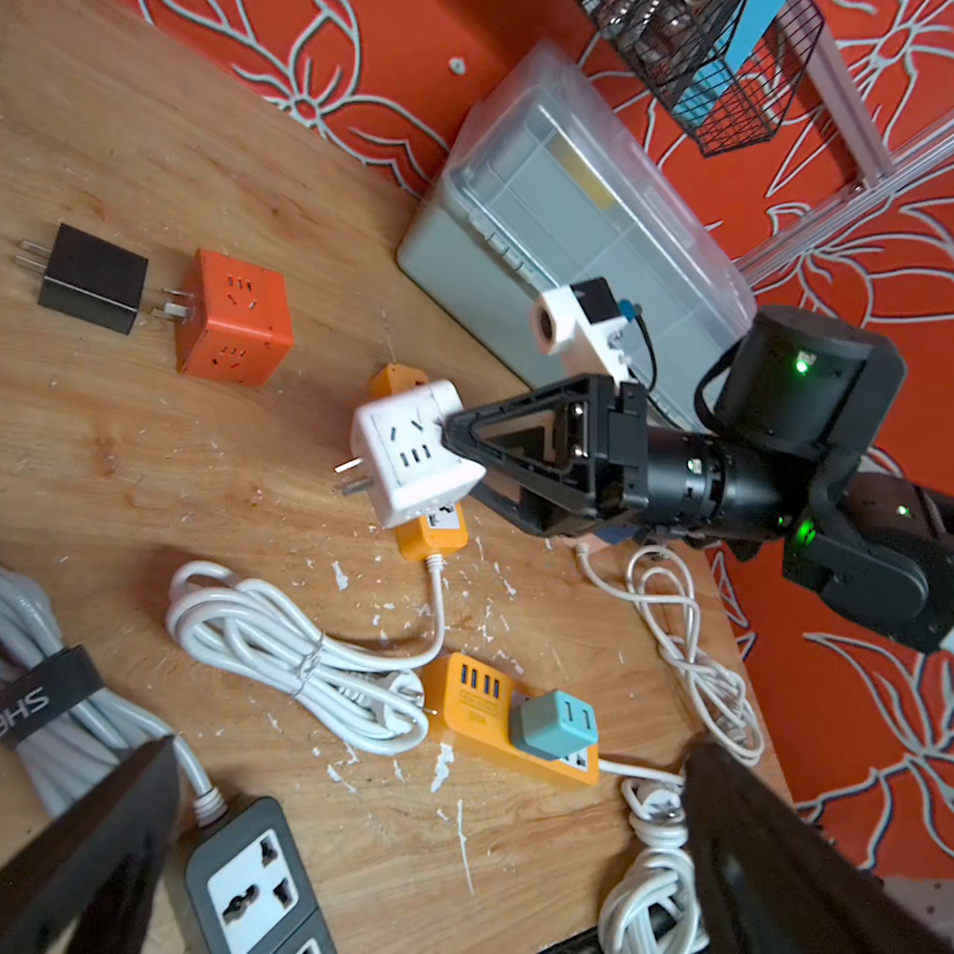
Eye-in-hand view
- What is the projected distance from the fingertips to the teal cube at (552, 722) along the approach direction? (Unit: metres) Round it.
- About 0.18 metres, forward only.
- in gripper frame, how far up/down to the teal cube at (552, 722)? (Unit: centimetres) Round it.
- It's 21 centimetres down.
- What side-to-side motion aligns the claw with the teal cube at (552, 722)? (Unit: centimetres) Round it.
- Looks like 8 centimetres right.
